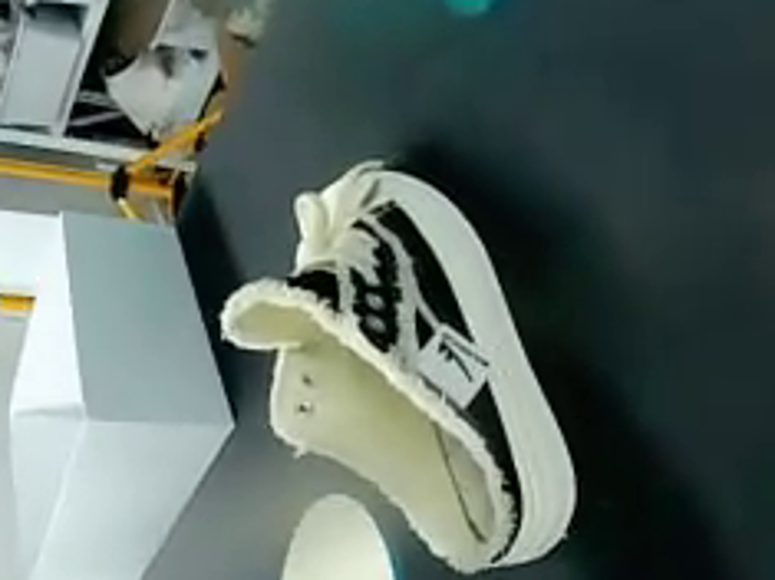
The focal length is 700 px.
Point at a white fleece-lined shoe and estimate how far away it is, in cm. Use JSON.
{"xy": [407, 383], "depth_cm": 31.1}
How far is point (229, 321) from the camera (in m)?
0.346
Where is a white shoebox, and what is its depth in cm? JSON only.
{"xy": [120, 416], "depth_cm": 57.9}
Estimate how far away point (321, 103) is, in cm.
55.0
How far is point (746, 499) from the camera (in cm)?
24.3
